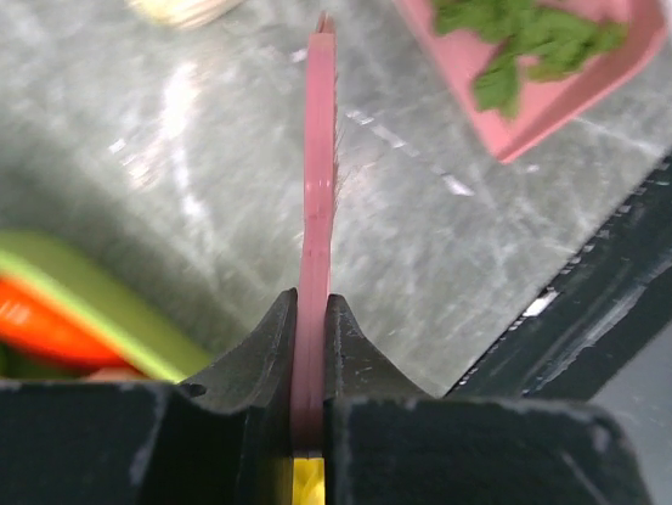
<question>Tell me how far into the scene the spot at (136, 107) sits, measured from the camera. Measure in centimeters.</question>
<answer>Roughly 29.1 cm</answer>
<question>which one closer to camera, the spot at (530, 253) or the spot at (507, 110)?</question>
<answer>The spot at (507, 110)</answer>
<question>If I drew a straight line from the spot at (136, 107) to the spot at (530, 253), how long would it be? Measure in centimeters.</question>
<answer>Roughly 29.7 cm</answer>
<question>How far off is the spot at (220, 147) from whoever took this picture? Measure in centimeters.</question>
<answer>Roughly 30.7 cm</answer>
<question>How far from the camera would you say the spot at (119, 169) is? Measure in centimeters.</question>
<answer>Roughly 30.6 cm</answer>
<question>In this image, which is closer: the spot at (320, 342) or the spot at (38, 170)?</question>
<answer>The spot at (320, 342)</answer>
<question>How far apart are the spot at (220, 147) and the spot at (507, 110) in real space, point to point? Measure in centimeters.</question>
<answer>Roughly 18.7 cm</answer>
